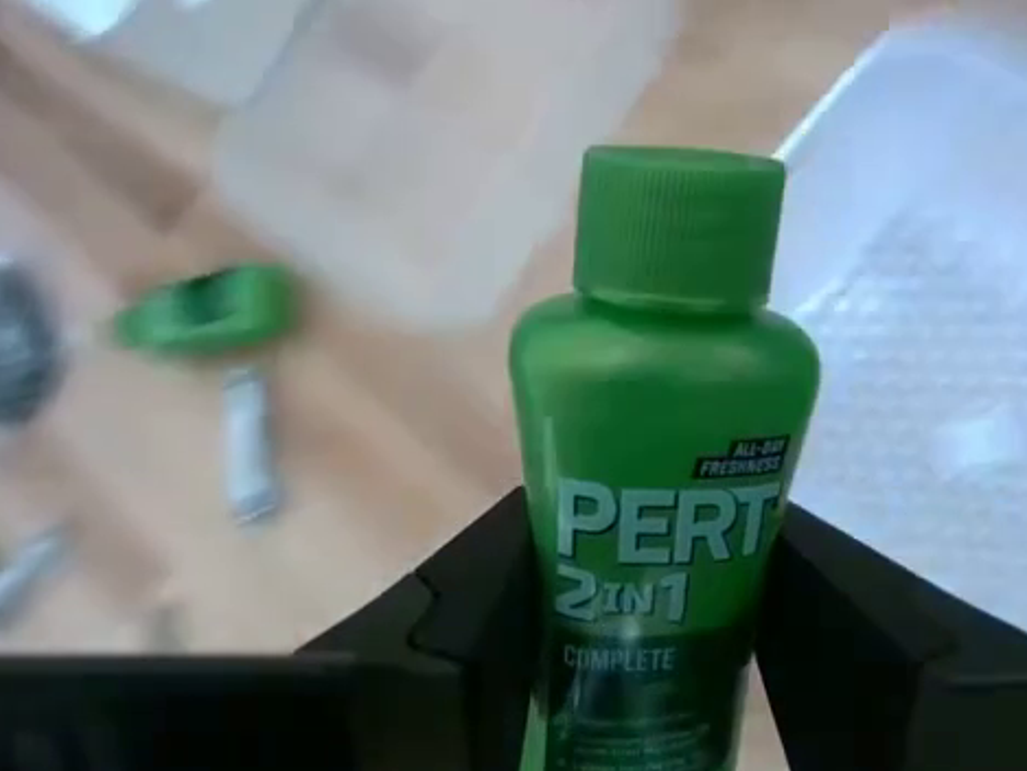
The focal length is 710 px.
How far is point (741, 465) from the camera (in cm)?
7.7
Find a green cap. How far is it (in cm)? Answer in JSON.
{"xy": [679, 215], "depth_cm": 7.4}
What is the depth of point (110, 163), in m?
0.405
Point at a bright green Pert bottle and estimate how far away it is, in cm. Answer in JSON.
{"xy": [647, 412], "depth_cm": 7.4}
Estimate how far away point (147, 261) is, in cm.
38.7
